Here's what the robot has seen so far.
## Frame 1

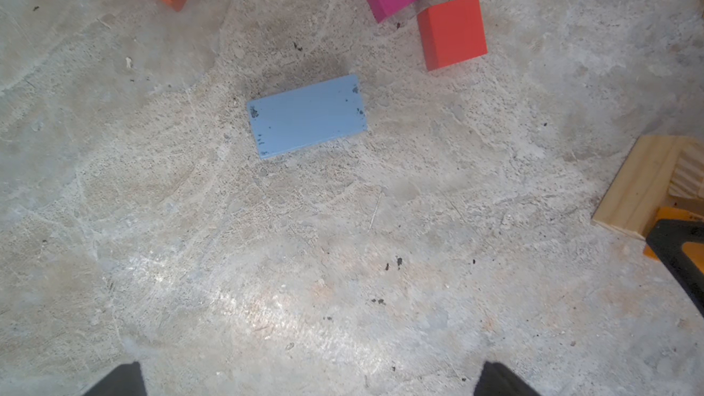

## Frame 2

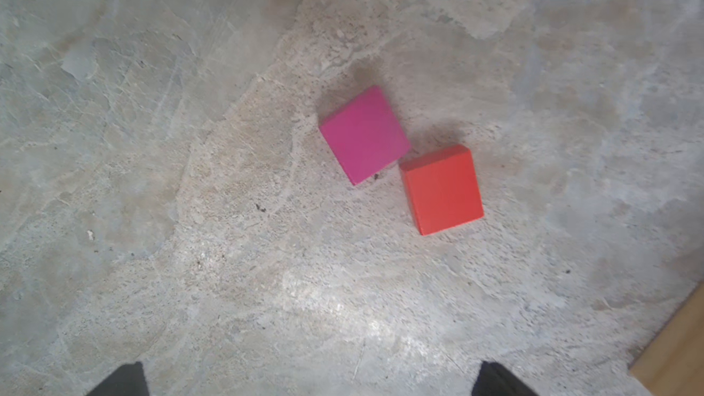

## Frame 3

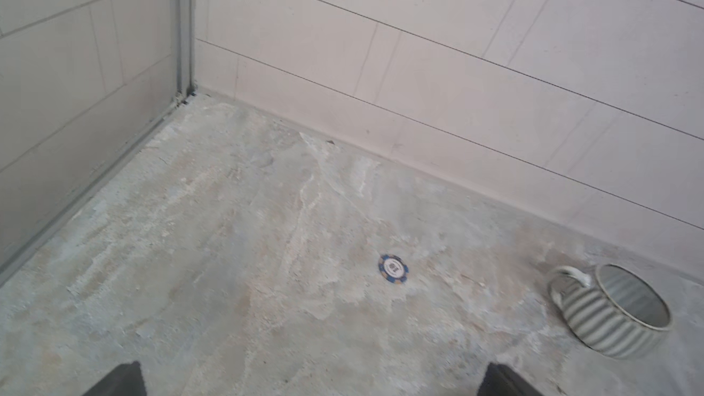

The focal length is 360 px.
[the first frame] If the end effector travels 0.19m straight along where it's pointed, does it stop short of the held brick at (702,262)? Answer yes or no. no
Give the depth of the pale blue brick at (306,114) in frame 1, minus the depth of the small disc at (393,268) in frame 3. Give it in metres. -0.279m
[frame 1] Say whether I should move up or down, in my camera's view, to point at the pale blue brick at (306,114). up
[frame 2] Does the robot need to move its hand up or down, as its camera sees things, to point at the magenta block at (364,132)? up
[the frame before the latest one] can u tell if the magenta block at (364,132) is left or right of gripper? right
